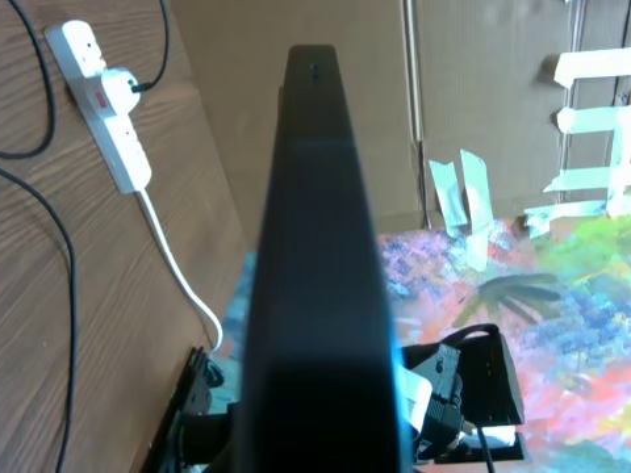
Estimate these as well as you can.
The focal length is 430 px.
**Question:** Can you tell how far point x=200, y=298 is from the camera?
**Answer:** About 0.76 meters.

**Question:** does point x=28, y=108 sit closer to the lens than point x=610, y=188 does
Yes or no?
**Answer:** Yes.

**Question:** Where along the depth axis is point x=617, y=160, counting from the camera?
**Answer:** About 0.91 meters.

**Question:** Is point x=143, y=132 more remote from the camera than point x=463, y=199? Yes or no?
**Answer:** No.

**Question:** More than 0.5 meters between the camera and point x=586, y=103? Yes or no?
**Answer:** Yes.

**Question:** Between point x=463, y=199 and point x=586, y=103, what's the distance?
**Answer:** About 0.30 meters.

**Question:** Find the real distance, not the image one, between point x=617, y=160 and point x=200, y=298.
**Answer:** About 0.91 meters.

